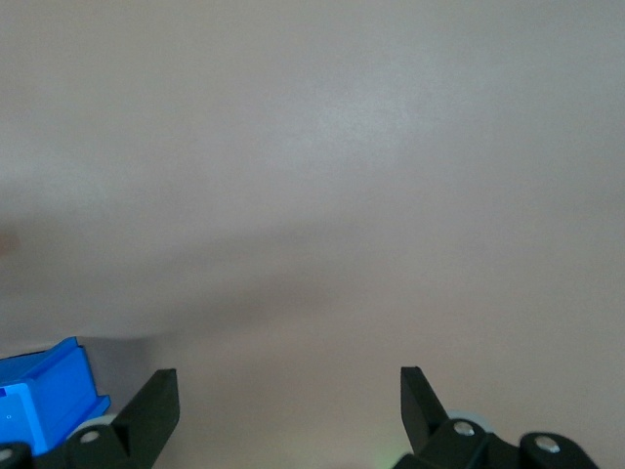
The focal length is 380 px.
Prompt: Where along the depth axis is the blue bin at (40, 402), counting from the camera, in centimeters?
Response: 51.8

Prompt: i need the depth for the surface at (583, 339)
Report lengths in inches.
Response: 25.5

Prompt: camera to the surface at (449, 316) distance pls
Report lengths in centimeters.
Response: 64.1

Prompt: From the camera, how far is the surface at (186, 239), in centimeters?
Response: 61.7

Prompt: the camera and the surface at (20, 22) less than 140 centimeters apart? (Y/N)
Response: Y

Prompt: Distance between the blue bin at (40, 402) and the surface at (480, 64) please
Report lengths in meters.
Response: 0.800

